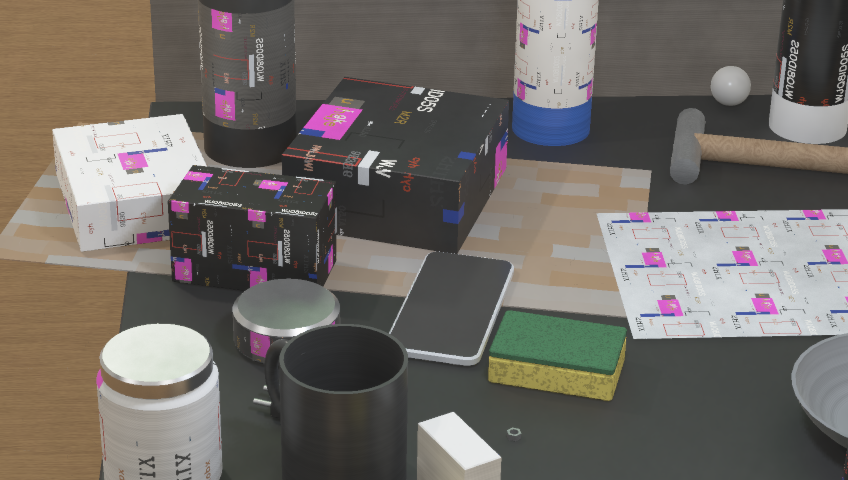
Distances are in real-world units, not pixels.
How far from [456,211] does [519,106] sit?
0.795ft

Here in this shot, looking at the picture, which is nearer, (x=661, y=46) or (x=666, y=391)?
(x=666, y=391)

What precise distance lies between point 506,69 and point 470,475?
0.925m

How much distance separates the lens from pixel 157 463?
4.343ft

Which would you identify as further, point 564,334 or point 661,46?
point 661,46

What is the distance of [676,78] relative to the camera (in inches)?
85.02

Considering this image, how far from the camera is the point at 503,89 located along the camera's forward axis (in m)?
2.152

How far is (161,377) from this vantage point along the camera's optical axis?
4.269ft

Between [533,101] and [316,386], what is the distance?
534 mm

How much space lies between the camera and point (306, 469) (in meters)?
1.339

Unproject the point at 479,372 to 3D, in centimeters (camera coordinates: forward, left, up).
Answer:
(150.7, -4.3, -10.4)

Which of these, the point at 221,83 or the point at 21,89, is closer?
the point at 221,83

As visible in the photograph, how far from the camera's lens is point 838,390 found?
1.476 m

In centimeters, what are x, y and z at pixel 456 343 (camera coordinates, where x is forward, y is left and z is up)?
(152.5, -2.6, -8.2)

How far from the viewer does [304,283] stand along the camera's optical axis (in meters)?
1.551

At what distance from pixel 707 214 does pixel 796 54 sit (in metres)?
0.206

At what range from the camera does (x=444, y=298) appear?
1584 millimetres
